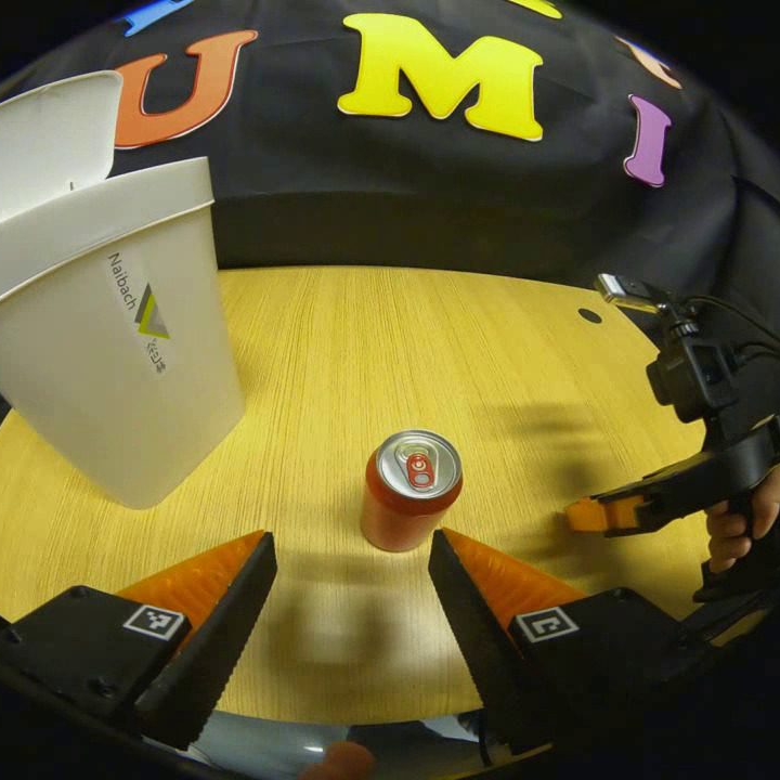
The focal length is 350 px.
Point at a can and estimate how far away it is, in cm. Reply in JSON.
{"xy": [412, 491], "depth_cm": 18.1}
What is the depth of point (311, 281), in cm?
56.0
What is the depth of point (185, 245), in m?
0.188
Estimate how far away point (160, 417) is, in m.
0.239
